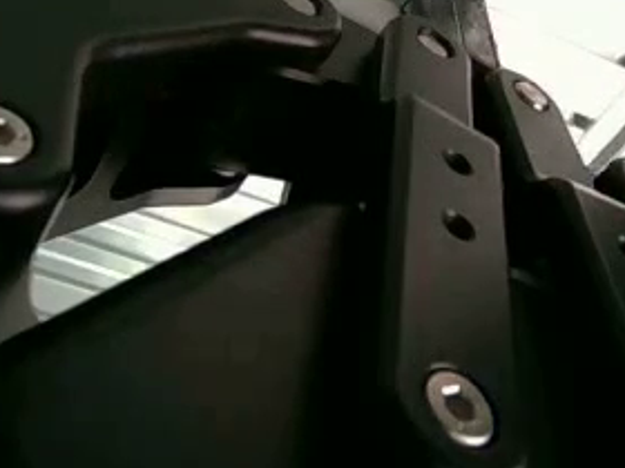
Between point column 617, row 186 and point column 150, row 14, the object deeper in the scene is point column 617, row 186.
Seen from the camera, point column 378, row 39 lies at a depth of 127 mm.
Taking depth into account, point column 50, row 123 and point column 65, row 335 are 21 mm apart.
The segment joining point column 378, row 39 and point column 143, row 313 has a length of 68 mm.
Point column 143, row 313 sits 74 mm from the camera.
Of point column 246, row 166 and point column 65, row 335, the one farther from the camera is point column 246, row 166.
